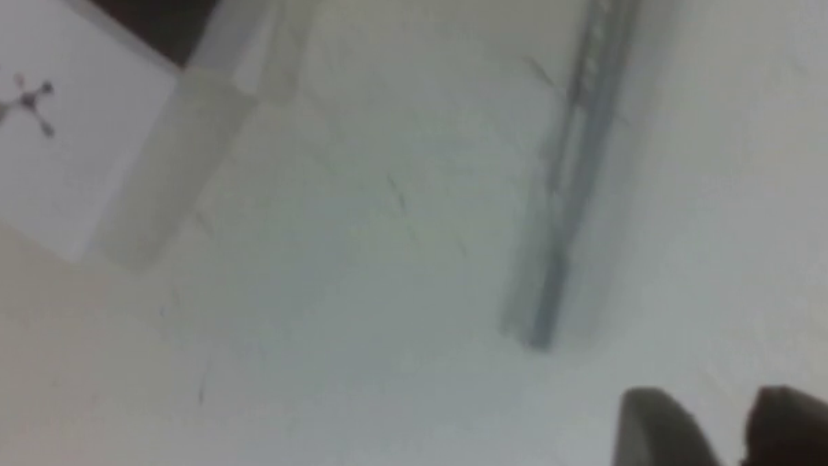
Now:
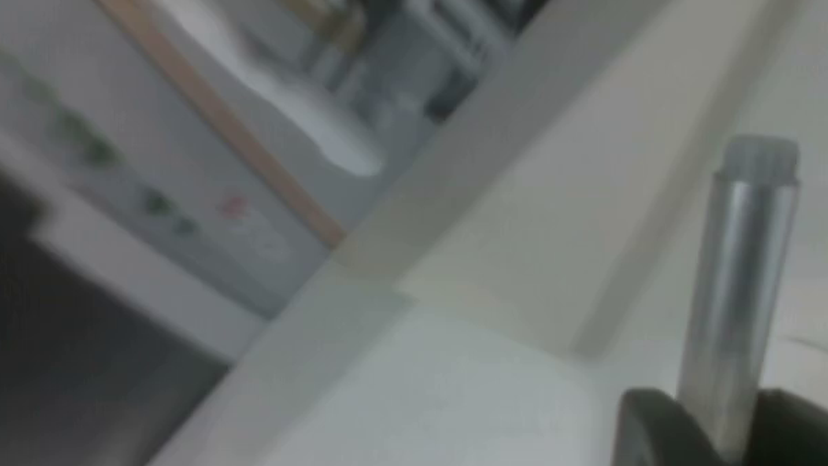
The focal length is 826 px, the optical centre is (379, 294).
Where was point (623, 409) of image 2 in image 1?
on the gripper
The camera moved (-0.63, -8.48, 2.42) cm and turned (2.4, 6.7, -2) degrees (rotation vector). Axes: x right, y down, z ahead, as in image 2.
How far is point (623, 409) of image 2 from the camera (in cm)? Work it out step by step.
Same point in image 1: it moves with the camera, so can't triangulate
Depth by eye ≈ 11.2 cm
